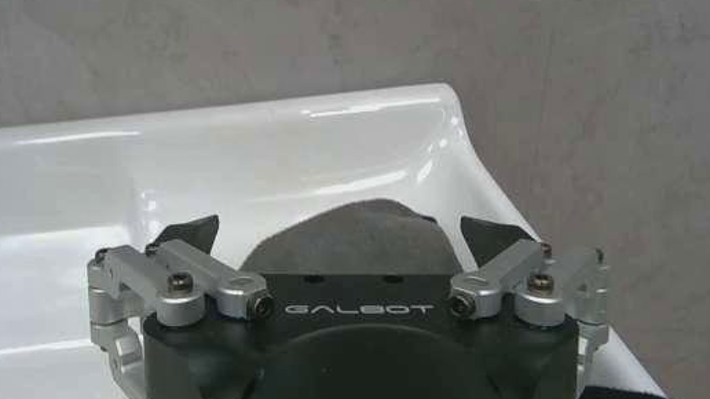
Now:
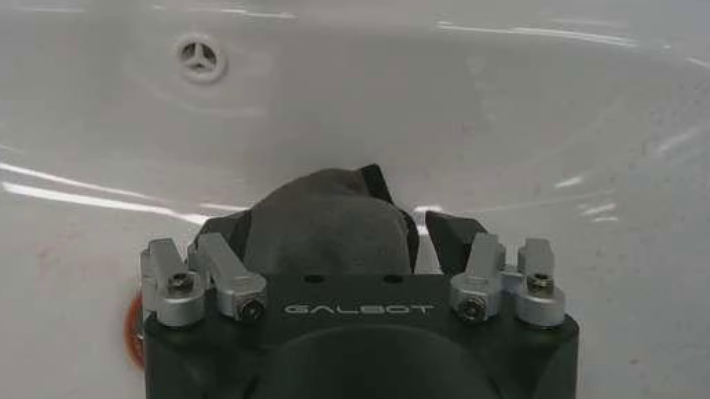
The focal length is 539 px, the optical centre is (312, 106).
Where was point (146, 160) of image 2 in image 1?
out of view
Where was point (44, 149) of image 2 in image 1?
out of view
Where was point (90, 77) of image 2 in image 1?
out of view
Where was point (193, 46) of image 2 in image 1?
out of view
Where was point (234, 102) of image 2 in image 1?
out of view
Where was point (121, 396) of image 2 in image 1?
out of view
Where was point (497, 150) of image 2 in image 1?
out of view
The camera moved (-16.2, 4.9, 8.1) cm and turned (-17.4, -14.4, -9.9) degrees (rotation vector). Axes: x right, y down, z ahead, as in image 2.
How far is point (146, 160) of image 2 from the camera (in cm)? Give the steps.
Same point in image 1: out of view, so can't triangulate
Estimated depth ~ 30.8 cm
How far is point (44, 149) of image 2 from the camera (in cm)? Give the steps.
Same point in image 1: out of view, so can't triangulate
Estimated depth ~ 31.1 cm
